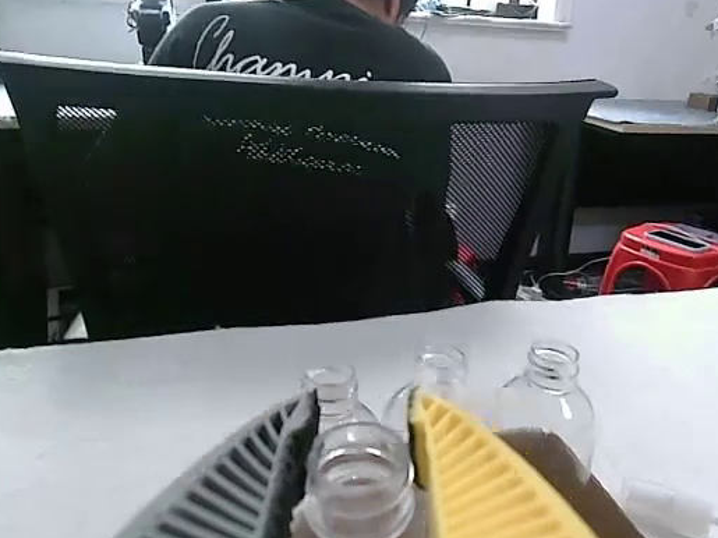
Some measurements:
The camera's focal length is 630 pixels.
How far is the black chair at [283, 193] from me, looking through this camera?
1: 2.8 ft
2: 1.9 ft
=> 2
Tell me if pixel [654, 462] is beyond 2 ft from the camera.
1: Yes
2: No
=> 2
Nearer to camera: pixel [117, 484], or pixel [675, 24]?
1: pixel [675, 24]
2: pixel [117, 484]
=> 2
How far away does pixel [707, 21] sit from the point where this was shot?
1: 4.3 ft
2: 7.5 ft
=> 2
What is the distance between the camera and pixel [144, 449]?
1: 0.7 ft
2: 1.2 ft
=> 2
What is the depth value of pixel [94, 16]?
1: 6.7 ft
2: 4.0 ft
=> 1
Report the depth value at pixel [710, 74].
1: 2.5 ft
2: 4.4 ft
3: 7.8 ft
=> 3
